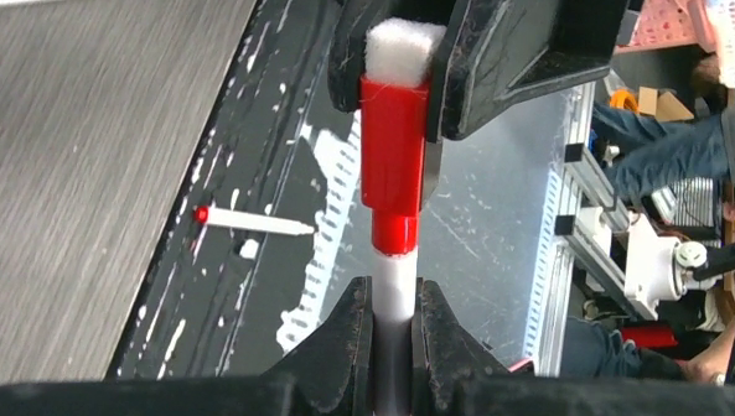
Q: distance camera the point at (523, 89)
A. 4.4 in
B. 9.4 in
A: A
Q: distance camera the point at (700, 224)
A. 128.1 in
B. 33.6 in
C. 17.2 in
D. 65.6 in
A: A
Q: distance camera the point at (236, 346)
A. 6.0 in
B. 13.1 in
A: B
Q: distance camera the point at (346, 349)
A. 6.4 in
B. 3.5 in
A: B
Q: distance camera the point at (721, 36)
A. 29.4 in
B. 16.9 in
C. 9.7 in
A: A
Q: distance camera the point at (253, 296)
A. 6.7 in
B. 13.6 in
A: B
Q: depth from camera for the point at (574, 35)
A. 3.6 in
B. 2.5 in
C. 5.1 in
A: C
